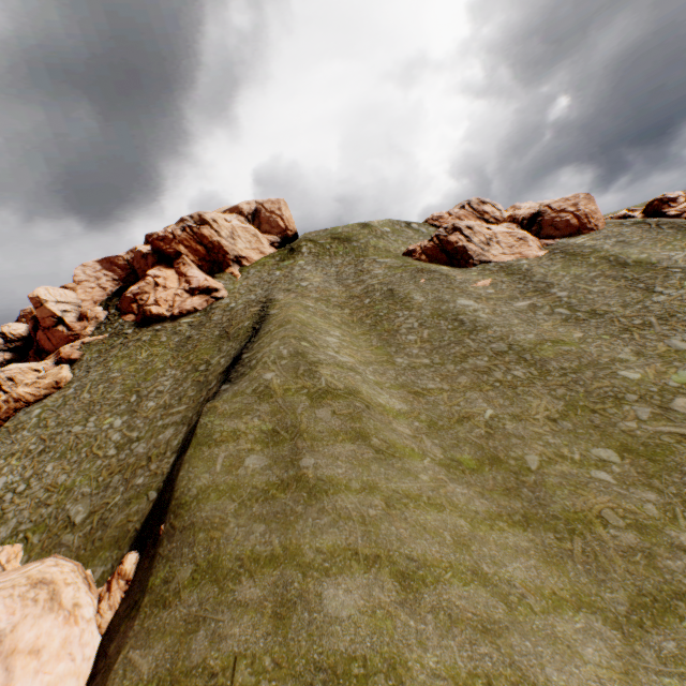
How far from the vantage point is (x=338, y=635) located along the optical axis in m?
9.91

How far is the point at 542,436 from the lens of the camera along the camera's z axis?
60.5ft

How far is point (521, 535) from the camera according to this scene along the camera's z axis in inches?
545

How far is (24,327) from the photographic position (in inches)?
2148

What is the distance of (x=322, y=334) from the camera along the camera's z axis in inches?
1144

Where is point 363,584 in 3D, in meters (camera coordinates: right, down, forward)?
(0.68, 7.91, 11.22)

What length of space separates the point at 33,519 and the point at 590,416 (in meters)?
37.0

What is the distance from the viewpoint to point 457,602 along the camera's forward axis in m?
10.7

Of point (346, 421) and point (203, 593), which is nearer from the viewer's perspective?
point (203, 593)

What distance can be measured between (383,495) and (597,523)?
342 inches

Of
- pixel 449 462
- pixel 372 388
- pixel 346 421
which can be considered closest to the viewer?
pixel 449 462

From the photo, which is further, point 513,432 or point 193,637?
point 513,432

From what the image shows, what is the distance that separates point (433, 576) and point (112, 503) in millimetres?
22076

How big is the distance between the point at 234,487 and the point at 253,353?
534 inches

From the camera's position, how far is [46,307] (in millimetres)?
48219

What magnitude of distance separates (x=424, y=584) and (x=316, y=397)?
11.3m

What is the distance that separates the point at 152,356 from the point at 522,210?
175ft

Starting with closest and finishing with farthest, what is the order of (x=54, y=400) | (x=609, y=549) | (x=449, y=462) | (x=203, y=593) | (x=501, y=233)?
(x=203, y=593) < (x=609, y=549) < (x=449, y=462) < (x=54, y=400) < (x=501, y=233)

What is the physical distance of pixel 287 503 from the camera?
14.4m

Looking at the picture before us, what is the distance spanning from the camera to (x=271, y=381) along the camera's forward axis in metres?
21.9

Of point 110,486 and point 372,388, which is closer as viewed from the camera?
point 372,388

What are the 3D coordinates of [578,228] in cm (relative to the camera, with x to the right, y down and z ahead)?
(2971, -1441, 4331)

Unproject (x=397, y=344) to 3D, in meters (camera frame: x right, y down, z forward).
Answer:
(4.65, 0.14, 29.48)
